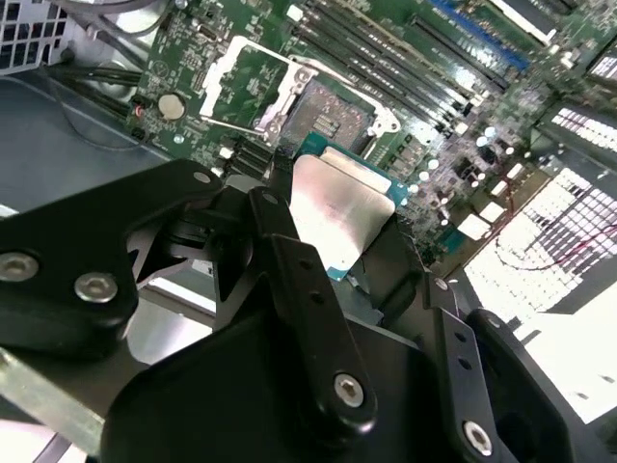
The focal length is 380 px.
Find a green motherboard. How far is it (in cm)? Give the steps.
Pixel: (434, 89)
Edge pixels: (130, 130), (530, 130)
Size in pixels = 530 − 130 = 400 px
Actual size ≈ 32.6 cm
Distance from the camera = focal length × actual size ÷ size in pixels = 380 × 32.6 ÷ 400 = 31.0 cm
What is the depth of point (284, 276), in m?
0.08
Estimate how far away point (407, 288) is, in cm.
12.5
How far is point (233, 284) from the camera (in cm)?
10.3
